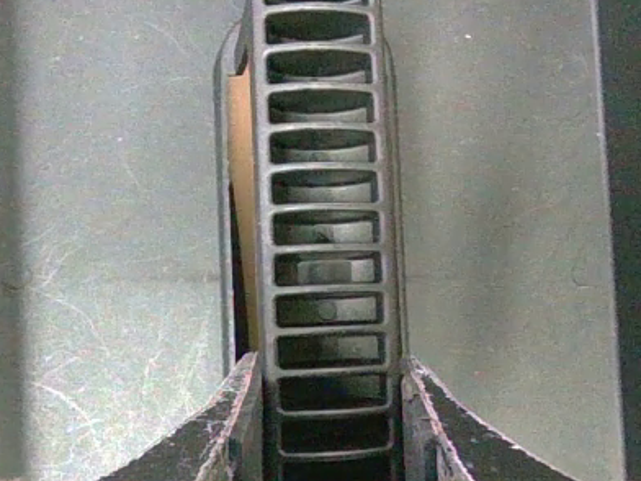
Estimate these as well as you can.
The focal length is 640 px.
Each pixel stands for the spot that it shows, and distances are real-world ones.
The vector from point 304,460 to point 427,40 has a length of 14 centimeters.
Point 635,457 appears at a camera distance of 17 centimeters.
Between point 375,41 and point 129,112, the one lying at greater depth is point 129,112.
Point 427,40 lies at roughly 19 centimeters from the camera.
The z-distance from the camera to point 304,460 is 9 centimeters.
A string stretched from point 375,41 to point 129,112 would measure 8 centimeters.
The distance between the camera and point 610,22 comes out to 19 centimeters.
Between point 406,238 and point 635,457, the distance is 9 centimeters.
